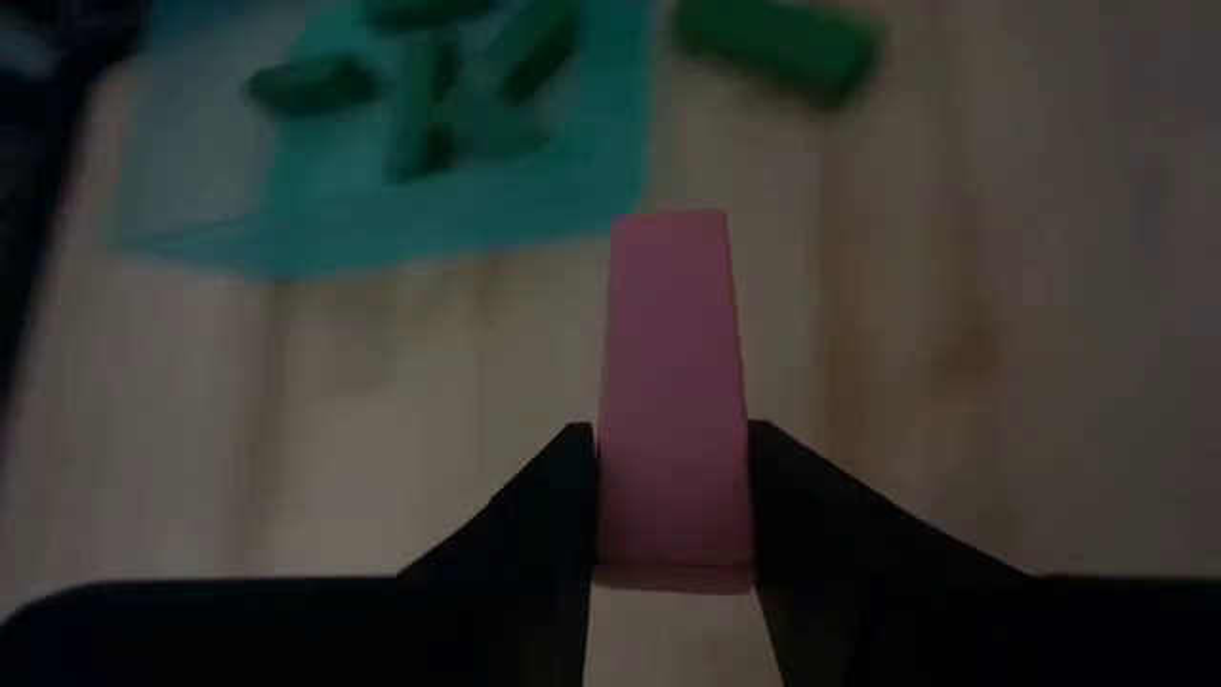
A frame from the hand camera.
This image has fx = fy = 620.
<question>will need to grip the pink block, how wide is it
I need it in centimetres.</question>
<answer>Probably around 2.4 cm.</answer>
